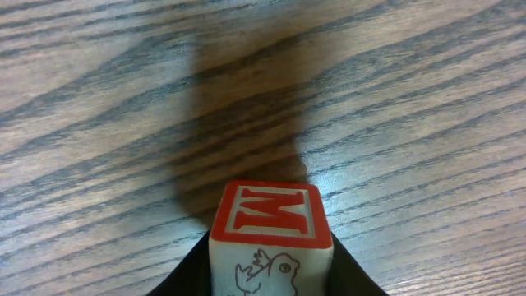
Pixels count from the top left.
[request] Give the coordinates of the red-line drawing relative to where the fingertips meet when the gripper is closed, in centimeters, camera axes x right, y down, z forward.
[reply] (0.4, -0.3, -2.6)
